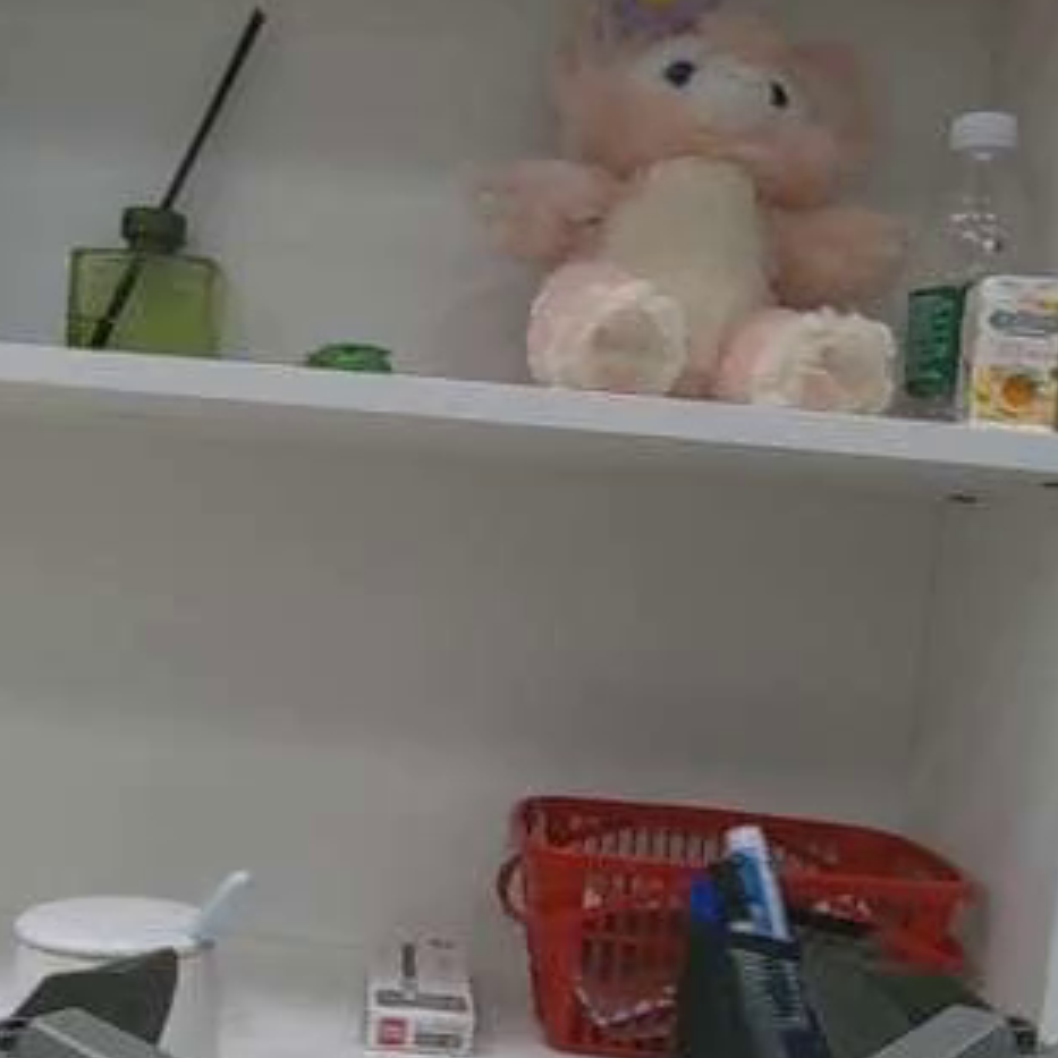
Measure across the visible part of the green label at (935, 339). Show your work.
Actual size ≈ 6.0 cm
Edges: (935, 287), (935, 399)
Apparent size = 399 − 287 = 112 px
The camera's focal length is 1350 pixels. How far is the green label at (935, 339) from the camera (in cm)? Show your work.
Depth = focal length × actual size / apparent size = 1350 × 6.0 / 112 = 72.3 cm
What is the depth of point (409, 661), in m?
0.864
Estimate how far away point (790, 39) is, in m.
0.761
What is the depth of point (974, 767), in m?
0.745
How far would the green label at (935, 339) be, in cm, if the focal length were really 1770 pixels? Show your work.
Depth = focal length × actual size / apparent size = 1770 × 6.0 / 112 = 94.8 cm
